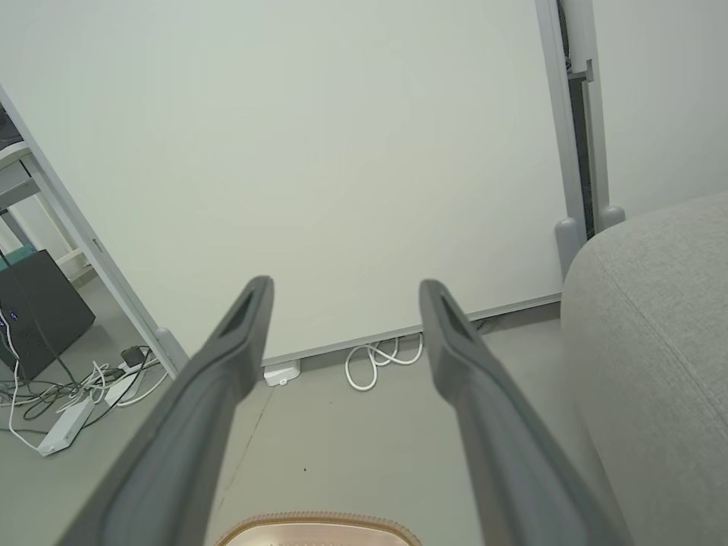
Compute the depth of the spot at [387, 189] in camera coordinates. Tell me briefly.
Answer: 72.0cm.
please estimate depth for the spot at [209, 59]
Answer in a sentence.
Answer: It's about 63.2cm away.
Estimate the distance from the camera to the spot at [551, 182]. Tell me briefly.
Answer: Somewhere near 69.0cm.
What's the camera depth reading for the spot at [277, 473]? Tell me briefly.
Answer: Depth: 73.6cm.
From this vantage point, how far off is the spot at [30, 288]? Answer in a sentence.
Answer: The depth is 176.4cm.
